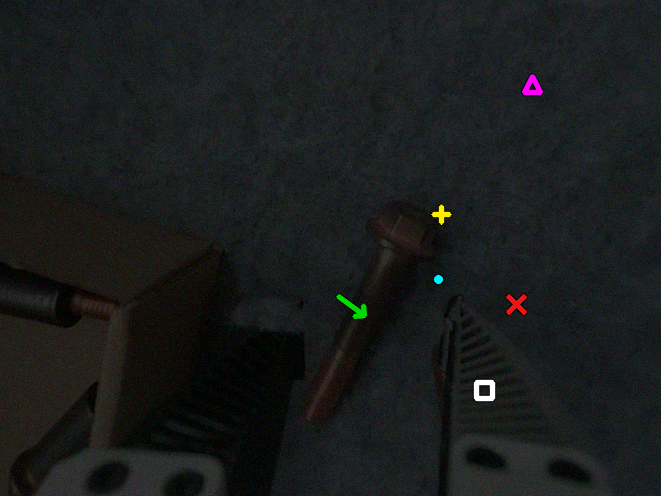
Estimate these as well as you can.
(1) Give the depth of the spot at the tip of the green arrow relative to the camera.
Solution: 13.1 centimeters
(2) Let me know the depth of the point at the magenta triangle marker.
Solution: 12.0 centimeters
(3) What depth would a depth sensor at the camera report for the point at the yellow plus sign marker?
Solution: 13.1 centimeters
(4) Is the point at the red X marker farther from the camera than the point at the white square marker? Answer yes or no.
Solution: yes
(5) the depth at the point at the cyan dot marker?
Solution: 13.6 centimeters
